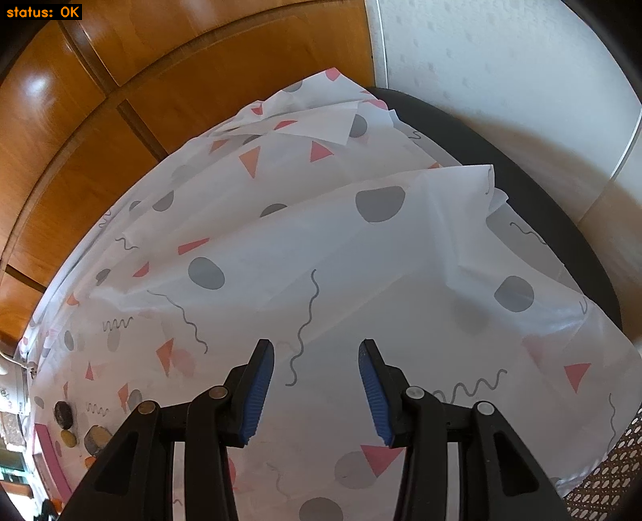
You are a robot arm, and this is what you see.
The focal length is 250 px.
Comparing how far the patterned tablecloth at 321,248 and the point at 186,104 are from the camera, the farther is the point at 186,104.
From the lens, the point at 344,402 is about 0.14 m away.
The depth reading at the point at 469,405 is 0.12 m.
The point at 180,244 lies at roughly 0.22 m from the camera.
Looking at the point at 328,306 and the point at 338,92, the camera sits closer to the point at 328,306.
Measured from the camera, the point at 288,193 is 0.22 m away.
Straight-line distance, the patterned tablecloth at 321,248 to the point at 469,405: 0.15 m.
